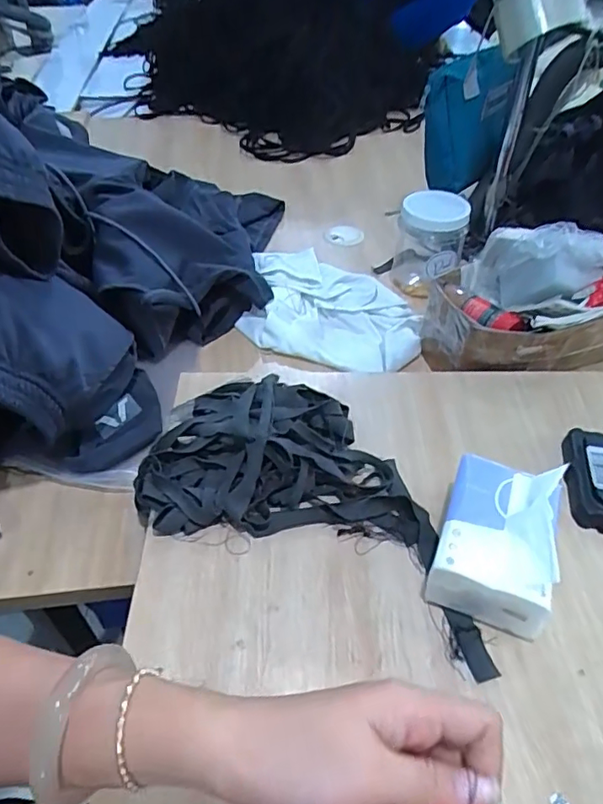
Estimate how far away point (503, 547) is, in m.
0.406
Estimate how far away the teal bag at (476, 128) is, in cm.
81.9
